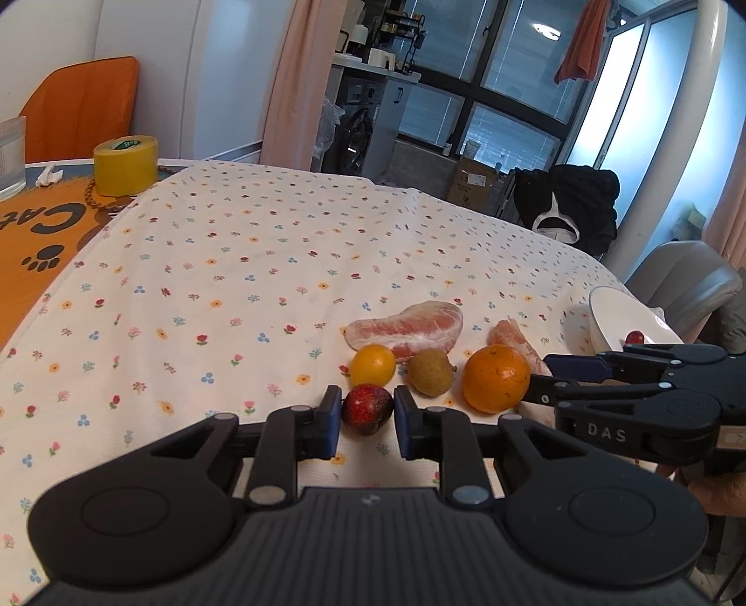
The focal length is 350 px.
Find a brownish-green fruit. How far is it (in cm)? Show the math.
Pixel: (430, 372)
Edges: (418, 351), (440, 395)
Span in pixels = sqrt((440 - 418)^2 + (395 - 351)^2) = 49 px
Real span ≈ 2.9 cm
Distance from the camera = focal length * real span / span in pixels = 350 * 2.9 / 49 = 20.7 cm
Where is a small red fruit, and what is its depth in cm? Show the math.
Pixel: (367, 409)
Edges: (353, 432), (379, 386)
Span in pixels = sqrt((379 - 353)^2 + (432 - 386)^2) = 53 px
Real span ≈ 2.4 cm
Distance from the camera = focal length * real span / span in pixels = 350 * 2.4 / 53 = 15.8 cm
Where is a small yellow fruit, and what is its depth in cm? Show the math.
Pixel: (372, 365)
Edges: (348, 366), (396, 365)
Span in pixels = sqrt((396 - 348)^2 + (366 - 365)^2) = 48 px
Real span ≈ 2.7 cm
Distance from the camera = focal length * real span / span in pixels = 350 * 2.7 / 48 = 19.7 cm
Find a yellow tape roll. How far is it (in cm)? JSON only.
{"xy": [125, 164], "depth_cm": 27.7}
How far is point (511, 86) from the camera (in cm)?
210.9
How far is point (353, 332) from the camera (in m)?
0.215
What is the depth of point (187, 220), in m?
0.277
